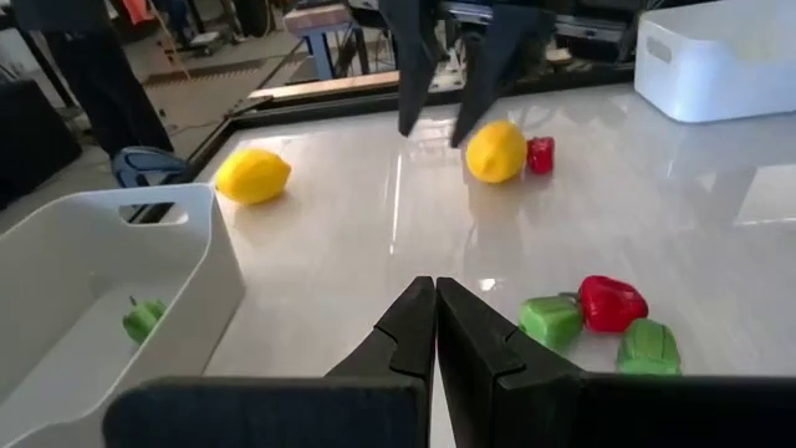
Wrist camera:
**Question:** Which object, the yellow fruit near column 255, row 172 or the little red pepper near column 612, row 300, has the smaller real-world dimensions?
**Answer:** little red pepper

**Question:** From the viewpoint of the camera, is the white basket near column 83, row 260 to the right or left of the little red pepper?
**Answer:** left

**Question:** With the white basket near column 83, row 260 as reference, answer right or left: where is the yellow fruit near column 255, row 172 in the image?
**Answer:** right

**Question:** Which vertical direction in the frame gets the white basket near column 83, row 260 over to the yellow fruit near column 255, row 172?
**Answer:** up

